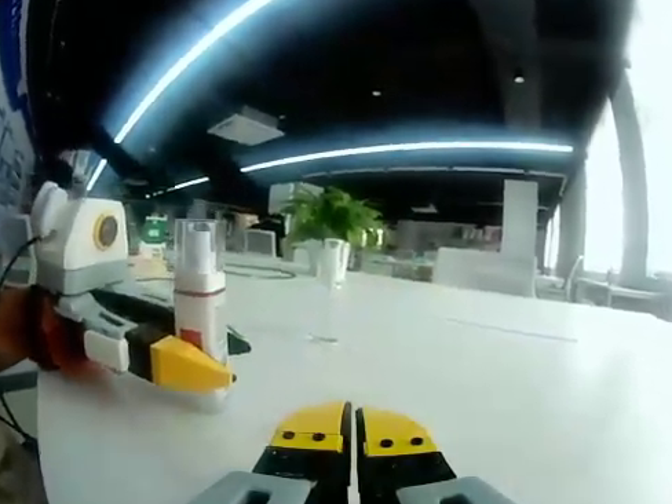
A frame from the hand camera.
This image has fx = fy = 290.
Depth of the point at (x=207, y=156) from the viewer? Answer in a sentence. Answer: The distance from the camera to the point at (x=207, y=156) is 454.0 cm.
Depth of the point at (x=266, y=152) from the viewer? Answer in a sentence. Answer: The distance from the camera to the point at (x=266, y=152) is 442.0 cm.
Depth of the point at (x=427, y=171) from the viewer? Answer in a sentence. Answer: The distance from the camera to the point at (x=427, y=171) is 424.8 cm.
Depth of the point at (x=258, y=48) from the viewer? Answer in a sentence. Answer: The distance from the camera to the point at (x=258, y=48) is 220.0 cm.
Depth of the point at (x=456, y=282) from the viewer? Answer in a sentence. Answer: The distance from the camera to the point at (x=456, y=282) is 112.6 cm.
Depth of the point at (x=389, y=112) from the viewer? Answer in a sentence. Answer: The distance from the camera to the point at (x=389, y=112) is 312.2 cm.
